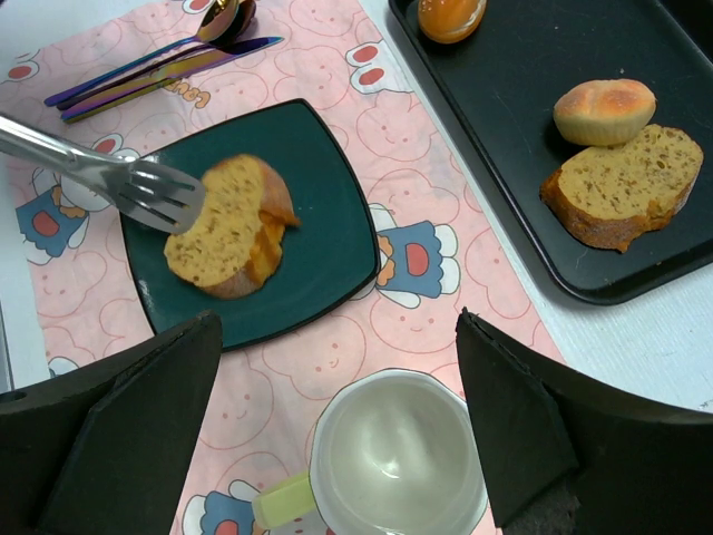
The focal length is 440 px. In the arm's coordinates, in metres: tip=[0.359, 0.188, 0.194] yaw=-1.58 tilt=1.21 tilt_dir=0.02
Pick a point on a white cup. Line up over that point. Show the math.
White cup: pixel (394, 467)
Going straight down, the gripper lands at: (361, 374)
Error right in the picture ≈ 0.023 m
Error up in the picture ≈ -0.060 m
Picture right, in the arm's axes = (cos(yaw), sin(yaw)) = (cos(-1.58), sin(-1.58)) = (-0.009, -1.000)
Picture up, in the arm's axes = (-sin(yaw), cos(yaw)) = (1.000, -0.009)
Move = error right * picture right + error up * picture up = 0.023 * (-0.009, -1.000) + (-0.060) * (1.000, -0.009) = (-0.060, -0.022) m
New position = tip + move = (0.359, 0.188) + (-0.060, -0.022) = (0.299, 0.166) m
Length of the move = sqrt((-0.060)^2 + (-0.022)^2) = 0.064 m
Lined up before moving (within 0.02 m)? 0.064 >= 0.02, so no
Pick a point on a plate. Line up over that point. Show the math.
Plate: pixel (330, 259)
Going straight down, the gripper lands at: (361, 374)
Error right in the picture ≈ -0.024 m
Error up in the picture ≈ 0.083 m
Picture right, in the arm's axes = (cos(yaw), sin(yaw)) = (cos(-1.58), sin(-1.58)) = (-0.009, -1.000)
Picture up, in the arm's axes = (-sin(yaw), cos(yaw)) = (1.000, -0.009)
Move = error right * picture right + error up * picture up = -0.024 * (-0.009, -1.000) + 0.083 * (1.000, -0.009) = (0.083, 0.023) m
New position = tip + move = (0.359, 0.188) + (0.083, 0.023) = (0.442, 0.211) m
Length of the move = sqrt(0.083^2 + 0.023^2) = 0.086 m
Lined up before moving (within 0.02 m)? 0.086 >= 0.02, so no
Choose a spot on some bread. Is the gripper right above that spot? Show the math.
Bread: pixel (613, 194)
Going straight down, the gripper lands at: (361, 374)
Error right in the picture ≈ 0.185 m
Error up in the picture ≈ 0.127 m
Picture right, in the arm's axes = (cos(yaw), sin(yaw)) = (cos(-1.58), sin(-1.58)) = (-0.009, -1.000)
Picture up, in the arm's axes = (-sin(yaw), cos(yaw)) = (1.000, -0.009)
Move = error right * picture right + error up * picture up = 0.185 * (-0.009, -1.000) + 0.127 * (1.000, -0.009) = (0.125, -0.186) m
New position = tip + move = (0.359, 0.188) + (0.125, -0.186) = (0.484, 0.002) m
Length of the move = sqrt(0.125^2 + (-0.186)^2) = 0.224 m
Lined up (within 0.02 m)? 0.224 >= 0.02, so no
